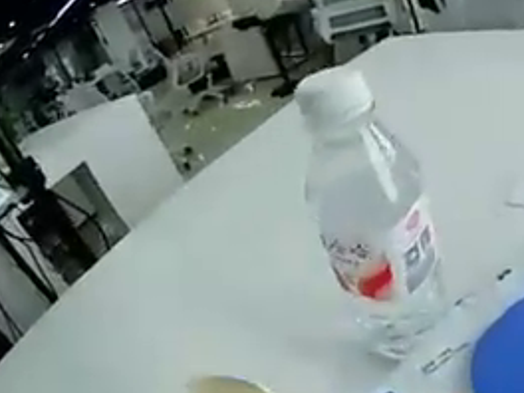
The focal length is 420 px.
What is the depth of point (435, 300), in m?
0.241
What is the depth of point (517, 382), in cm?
20.1
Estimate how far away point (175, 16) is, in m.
4.825
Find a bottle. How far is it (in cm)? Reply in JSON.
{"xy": [364, 187], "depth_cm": 19.2}
